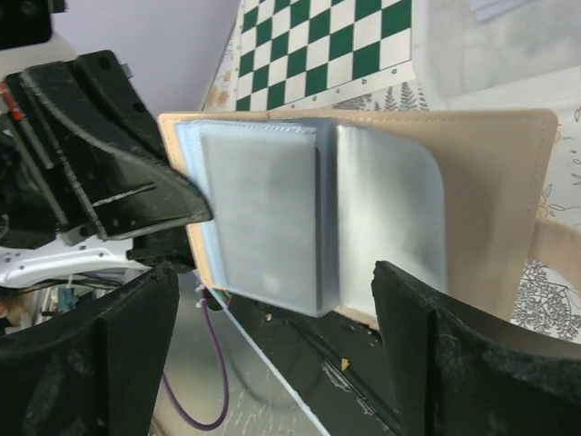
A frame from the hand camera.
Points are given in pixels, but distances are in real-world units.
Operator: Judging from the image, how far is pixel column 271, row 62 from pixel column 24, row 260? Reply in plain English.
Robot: Best guess: 42.1 cm.
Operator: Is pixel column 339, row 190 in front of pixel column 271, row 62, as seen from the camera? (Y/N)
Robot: Y
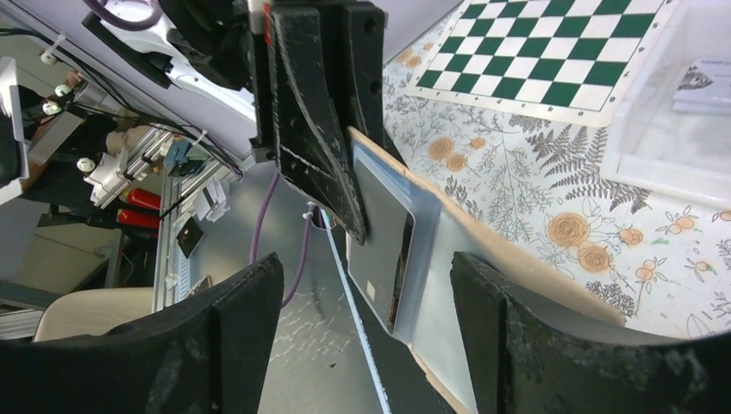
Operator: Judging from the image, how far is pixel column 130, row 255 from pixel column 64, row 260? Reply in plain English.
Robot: Best guess: 56.8 cm.
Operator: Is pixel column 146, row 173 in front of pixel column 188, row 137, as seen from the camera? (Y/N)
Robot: N
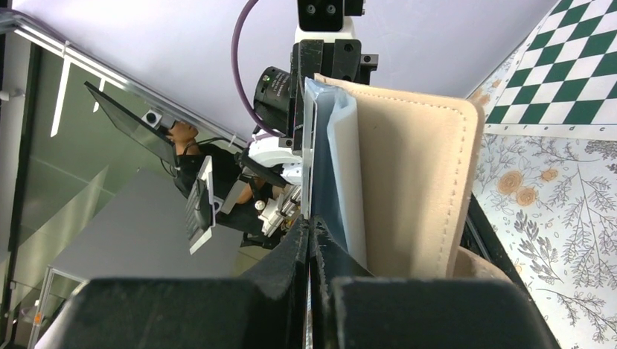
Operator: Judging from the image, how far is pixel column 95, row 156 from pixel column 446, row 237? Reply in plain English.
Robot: Best guess: 344.6 cm.
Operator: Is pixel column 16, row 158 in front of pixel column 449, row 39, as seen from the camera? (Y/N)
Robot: N
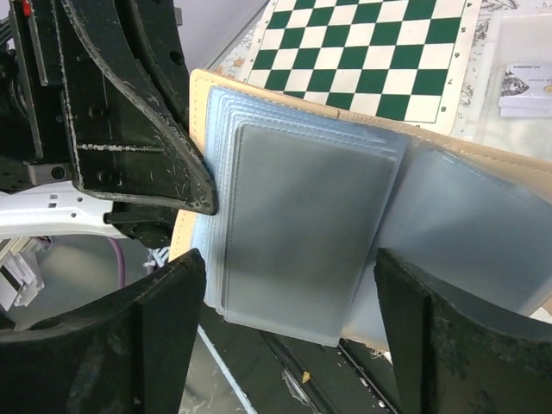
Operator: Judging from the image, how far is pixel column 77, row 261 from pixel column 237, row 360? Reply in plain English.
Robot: Best guess: 36.1 cm.
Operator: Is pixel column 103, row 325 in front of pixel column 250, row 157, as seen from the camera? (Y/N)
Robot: Y
